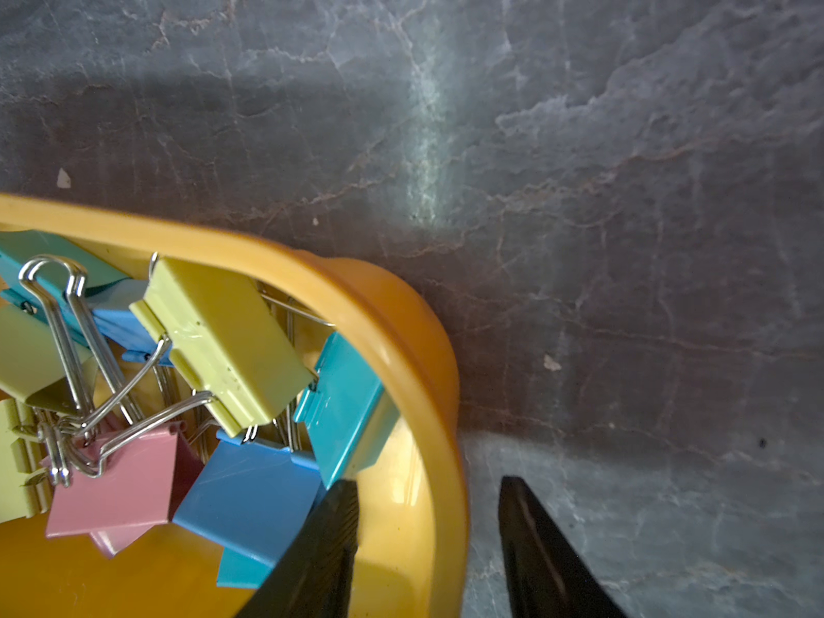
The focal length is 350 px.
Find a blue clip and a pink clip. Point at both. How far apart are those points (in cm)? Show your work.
Blue clip: pixel (345, 408), depth ≈ 10.9 cm
Pink clip: pixel (112, 507), depth ≈ 12.7 cm
Offset in the image plane ≈ 9.8 cm
Depth offset = 12.7 − 10.9 = 1.8 cm
Straight-line distance = √(offset in the image plane² + depth offset²) = √(9.8² + 1.8²) = 10.0 cm
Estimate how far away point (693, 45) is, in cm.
9.1
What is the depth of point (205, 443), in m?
0.148
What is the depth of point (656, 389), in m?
0.109
